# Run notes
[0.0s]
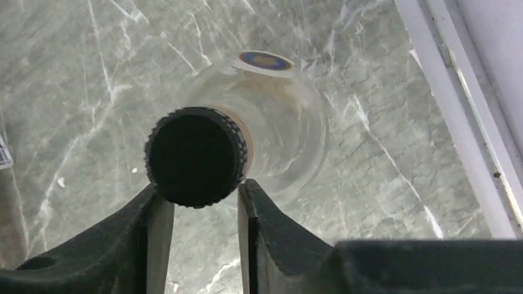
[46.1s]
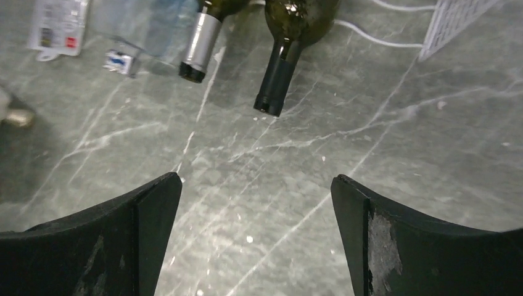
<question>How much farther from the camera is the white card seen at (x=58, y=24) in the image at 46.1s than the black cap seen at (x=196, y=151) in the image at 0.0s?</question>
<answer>0.243 metres</answer>
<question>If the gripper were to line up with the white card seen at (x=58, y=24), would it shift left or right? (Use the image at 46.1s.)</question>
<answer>Left</answer>
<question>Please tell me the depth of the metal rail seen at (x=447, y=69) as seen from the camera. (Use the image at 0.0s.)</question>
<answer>Approx. 0.343 metres</answer>
